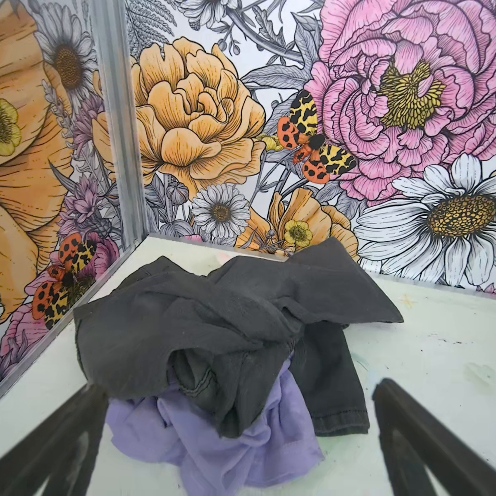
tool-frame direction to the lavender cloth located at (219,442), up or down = down
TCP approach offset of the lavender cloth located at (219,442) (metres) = 0.086
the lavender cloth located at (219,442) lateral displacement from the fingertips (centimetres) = left 1.8
